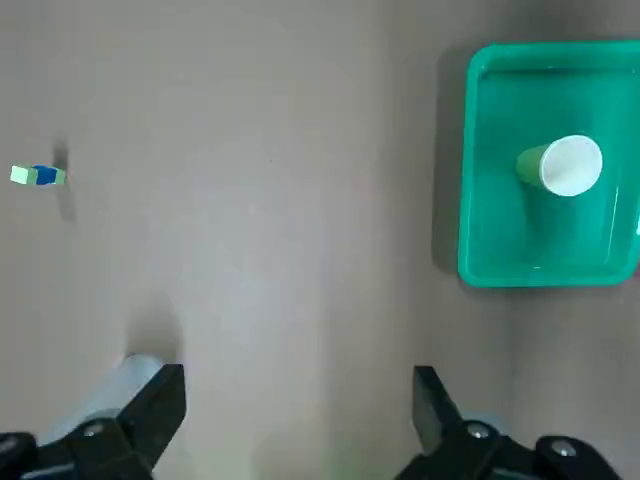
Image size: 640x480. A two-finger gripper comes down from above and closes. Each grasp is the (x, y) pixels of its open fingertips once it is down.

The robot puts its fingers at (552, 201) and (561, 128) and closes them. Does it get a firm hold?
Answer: Yes

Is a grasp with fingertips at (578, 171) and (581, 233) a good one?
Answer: No

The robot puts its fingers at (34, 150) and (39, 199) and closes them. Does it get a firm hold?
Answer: Yes

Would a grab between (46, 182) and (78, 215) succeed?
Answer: No

